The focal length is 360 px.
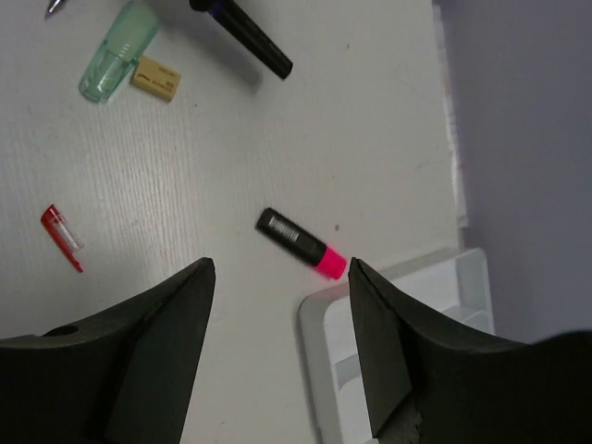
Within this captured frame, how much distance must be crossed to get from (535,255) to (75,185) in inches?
20.24

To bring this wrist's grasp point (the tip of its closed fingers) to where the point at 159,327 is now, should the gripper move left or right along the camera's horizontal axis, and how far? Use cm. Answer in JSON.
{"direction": "left", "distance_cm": 2.8}

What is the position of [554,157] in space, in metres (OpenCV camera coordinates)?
(0.307, -0.083, 0.426)

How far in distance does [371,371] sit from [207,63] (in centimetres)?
30.2

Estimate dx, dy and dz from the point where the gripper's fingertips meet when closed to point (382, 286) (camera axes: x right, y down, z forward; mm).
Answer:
(33, 2, -37)

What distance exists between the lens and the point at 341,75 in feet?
1.325

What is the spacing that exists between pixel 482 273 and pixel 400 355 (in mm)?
452

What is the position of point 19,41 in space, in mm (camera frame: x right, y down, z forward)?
(-191, -129, 248)

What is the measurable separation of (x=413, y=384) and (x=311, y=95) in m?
0.353

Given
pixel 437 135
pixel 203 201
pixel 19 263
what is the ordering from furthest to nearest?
pixel 437 135 → pixel 203 201 → pixel 19 263

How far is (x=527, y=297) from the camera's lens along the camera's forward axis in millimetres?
478

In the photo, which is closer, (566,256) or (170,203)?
(170,203)

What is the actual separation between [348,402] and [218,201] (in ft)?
0.847

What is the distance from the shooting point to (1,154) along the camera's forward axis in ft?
0.788

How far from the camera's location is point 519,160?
1.507ft

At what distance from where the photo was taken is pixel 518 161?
1.511 feet

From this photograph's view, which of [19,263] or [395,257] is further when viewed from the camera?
[395,257]

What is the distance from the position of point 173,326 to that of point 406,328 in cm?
6.2

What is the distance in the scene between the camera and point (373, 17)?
1.423ft

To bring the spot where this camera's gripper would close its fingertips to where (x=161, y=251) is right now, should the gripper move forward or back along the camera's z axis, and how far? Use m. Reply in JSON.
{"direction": "forward", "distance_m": 0.145}

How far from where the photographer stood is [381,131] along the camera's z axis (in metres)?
0.435

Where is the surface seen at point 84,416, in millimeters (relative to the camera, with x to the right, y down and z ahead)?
(-37, 33, 63)

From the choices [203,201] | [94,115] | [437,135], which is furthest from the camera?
[437,135]

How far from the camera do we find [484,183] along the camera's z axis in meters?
0.503

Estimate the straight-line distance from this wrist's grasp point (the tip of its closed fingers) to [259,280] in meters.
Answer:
0.197

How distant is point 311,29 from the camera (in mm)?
383

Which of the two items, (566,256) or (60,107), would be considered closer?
(60,107)
